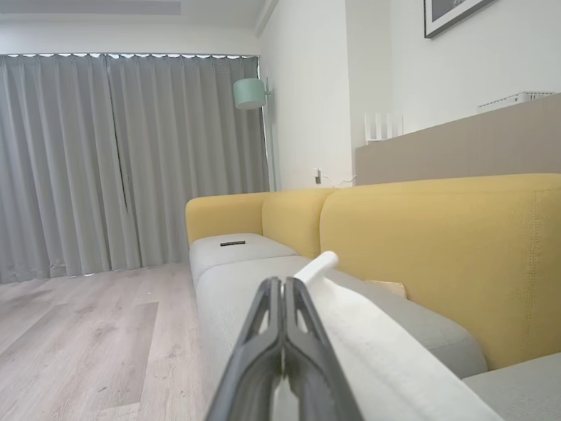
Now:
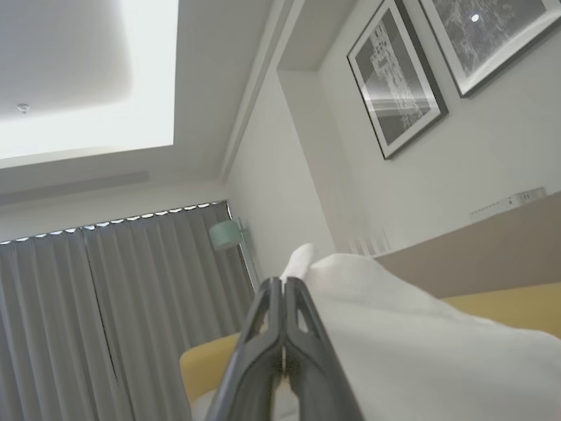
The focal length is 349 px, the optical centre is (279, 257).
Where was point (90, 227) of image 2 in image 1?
[114, 56]
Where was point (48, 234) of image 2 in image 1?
[71, 55]
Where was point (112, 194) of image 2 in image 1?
[140, 23]
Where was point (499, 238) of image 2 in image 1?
[491, 132]
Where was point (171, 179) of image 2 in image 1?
[203, 18]
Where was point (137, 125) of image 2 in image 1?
out of view
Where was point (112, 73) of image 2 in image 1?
out of view
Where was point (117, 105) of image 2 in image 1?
out of view
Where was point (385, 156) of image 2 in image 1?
[426, 34]
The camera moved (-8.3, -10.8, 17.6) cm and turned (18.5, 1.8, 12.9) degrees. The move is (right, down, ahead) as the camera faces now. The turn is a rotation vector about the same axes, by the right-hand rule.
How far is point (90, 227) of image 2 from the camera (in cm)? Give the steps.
In image 1: (114, 56)
Lens distortion: small
With the camera's turn undone = (114, 56) rotated by (-18.5, -1.8, -12.9) degrees = (93, 221)
Parallax in y = 221 - 227 = -6 px, too small to triangulate
Depth: about 342.6 cm
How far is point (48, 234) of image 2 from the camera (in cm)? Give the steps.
In image 1: (71, 55)
Lens distortion: too large to triangulate
Depth: about 328.9 cm
